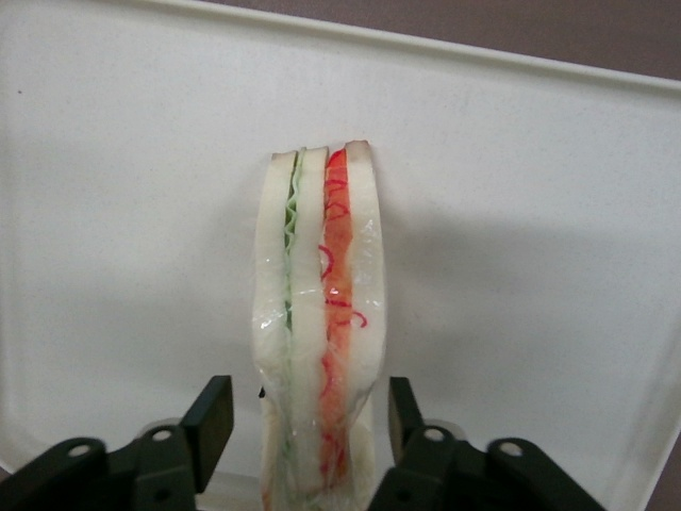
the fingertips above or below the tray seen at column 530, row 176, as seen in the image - below
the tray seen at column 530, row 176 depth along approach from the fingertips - 0.044 meters
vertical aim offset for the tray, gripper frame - up by 0.086 meters
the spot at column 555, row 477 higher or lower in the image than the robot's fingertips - lower
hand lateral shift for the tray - right by 0.100 meters
